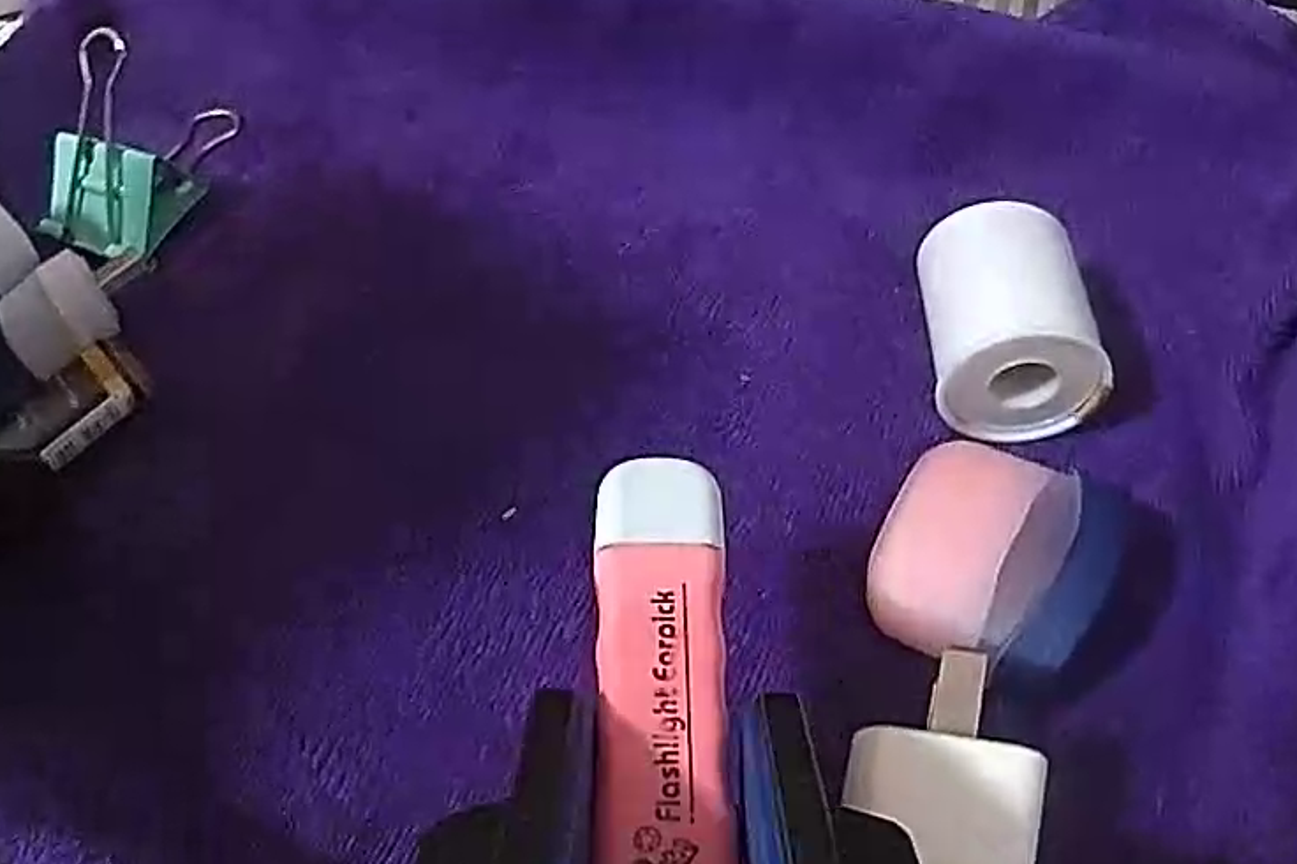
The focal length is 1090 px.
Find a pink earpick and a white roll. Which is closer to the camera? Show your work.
Pink earpick: at (668, 803), depth ≈ 11.2 cm
White roll: at (1012, 318), depth ≈ 16.3 cm
Compare the depths: 11.2 < 16.3
Closer to the camera: pink earpick
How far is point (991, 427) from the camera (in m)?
0.179
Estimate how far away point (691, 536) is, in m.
0.130
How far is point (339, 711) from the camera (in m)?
0.165
